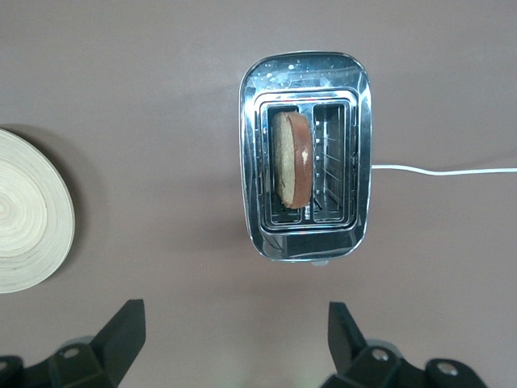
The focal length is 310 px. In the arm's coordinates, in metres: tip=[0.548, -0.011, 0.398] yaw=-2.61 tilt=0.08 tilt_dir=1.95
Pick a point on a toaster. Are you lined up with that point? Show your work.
Toaster: pixel (320, 85)
Going straight down, the gripper lands at: (252, 208)
Gap right in the image ≈ 0.078 m
Gap up in the image ≈ 0.141 m
Image right, in the arm's axes = (cos(yaw), sin(yaw)) = (cos(-2.61), sin(-2.61)) = (-0.862, -0.507)
Image up, in the arm's axes = (-sin(yaw), cos(yaw)) = (0.507, -0.862)
Move = gap right × image right + gap up × image up = 0.078 × (-0.862, -0.507) + 0.141 × (0.507, -0.862) = (0.004, -0.161) m
New position = tip + move = (0.548, -0.011) + (0.004, -0.161) = (0.552, -0.172) m
Distance to move = √(0.004² + (-0.161)²) = 0.161 m
Lined up (within 0.02 m)? 0.161 ≥ 0.02, so no
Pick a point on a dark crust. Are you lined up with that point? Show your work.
Dark crust: pixel (302, 137)
Going straight down, the gripper lands at: (252, 208)
Gap right in the image ≈ 0.054 m
Gap up in the image ≈ 0.086 m
Image right, in the arm's axes = (cos(yaw), sin(yaw)) = (cos(-2.61), sin(-2.61)) = (-0.862, -0.507)
Image up, in the arm's axes = (-sin(yaw), cos(yaw)) = (0.507, -0.862)
Move = gap right × image right + gap up × image up = 0.054 × (-0.862, -0.507) + 0.086 × (0.507, -0.862) = (-0.003, -0.102) m
New position = tip + move = (0.548, -0.011) + (-0.003, -0.102) = (0.545, -0.113) m
Distance to move = √((-0.003)² + (-0.102)²) = 0.102 m
Lined up (within 0.02 m)? 0.102 ≥ 0.02, so no
